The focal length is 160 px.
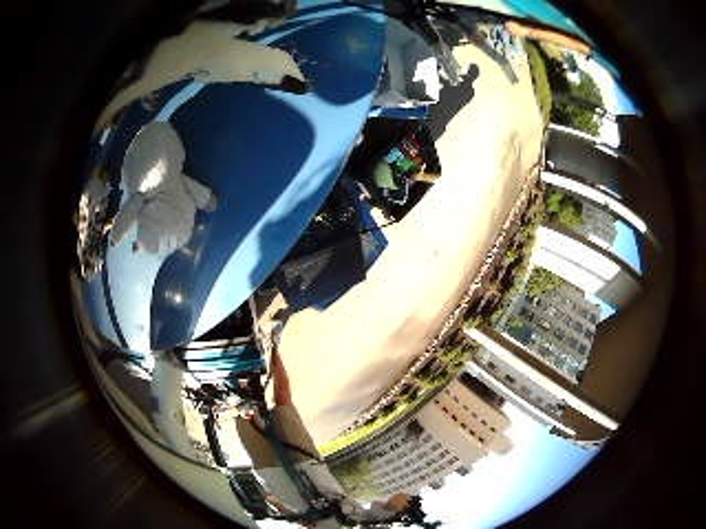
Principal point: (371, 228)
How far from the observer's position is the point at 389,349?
236.1 cm

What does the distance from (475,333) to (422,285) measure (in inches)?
136.33

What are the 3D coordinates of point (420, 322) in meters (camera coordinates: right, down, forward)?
(0.898, 1.337, 2.591)

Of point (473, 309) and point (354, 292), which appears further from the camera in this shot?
point (473, 309)

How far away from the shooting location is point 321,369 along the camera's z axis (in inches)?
64.46

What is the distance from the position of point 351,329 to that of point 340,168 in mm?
1753

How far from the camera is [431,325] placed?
2965mm

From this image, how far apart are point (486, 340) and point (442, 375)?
208.0cm

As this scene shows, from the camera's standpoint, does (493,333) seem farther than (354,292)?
Yes

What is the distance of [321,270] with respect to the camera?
0.601 metres

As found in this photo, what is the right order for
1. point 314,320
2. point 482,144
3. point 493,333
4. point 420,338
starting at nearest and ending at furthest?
point 314,320 < point 482,144 < point 420,338 < point 493,333

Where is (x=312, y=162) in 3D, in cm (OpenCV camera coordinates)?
(-7.6, -11.3, 20.7)

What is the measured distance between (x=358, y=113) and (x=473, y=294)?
178.84 inches

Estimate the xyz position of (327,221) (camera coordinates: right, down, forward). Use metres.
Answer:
(-0.150, -0.085, 0.613)

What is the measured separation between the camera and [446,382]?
4.481m

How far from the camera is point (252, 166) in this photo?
0.168 metres

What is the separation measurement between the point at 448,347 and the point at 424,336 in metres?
1.992

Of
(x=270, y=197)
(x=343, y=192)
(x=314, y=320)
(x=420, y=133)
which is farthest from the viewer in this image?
(x=314, y=320)

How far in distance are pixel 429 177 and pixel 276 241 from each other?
39.97 inches

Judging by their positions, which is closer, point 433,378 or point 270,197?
point 270,197

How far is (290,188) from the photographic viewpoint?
0.675 ft

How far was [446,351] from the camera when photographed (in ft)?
13.218

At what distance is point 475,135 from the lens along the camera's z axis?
1669 mm
